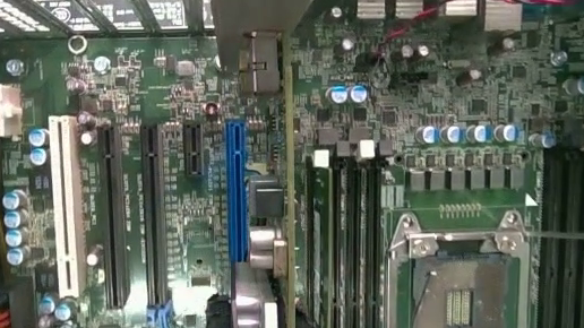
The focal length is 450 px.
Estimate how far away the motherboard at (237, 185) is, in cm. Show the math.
Physical span ≈ 27.3 cm
Opposite edges: (5, 191), (542, 178)
Span in the image = √((542 - 5)² + (191 - 178)²) = 537 px
Depth = focal length × physical span / span in the image = 450 × 27.3 / 537 = 22.9 cm
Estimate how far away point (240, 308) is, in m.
0.12
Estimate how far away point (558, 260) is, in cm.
23.3
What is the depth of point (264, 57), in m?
0.12
